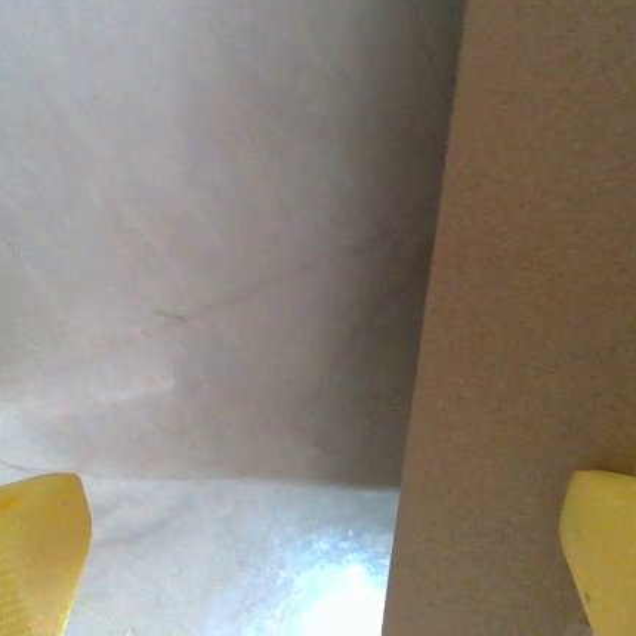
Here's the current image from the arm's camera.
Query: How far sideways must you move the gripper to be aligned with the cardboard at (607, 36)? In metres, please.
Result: 0.039 m right or so.
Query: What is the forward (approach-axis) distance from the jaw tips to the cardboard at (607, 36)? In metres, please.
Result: Close to 0.019 m.
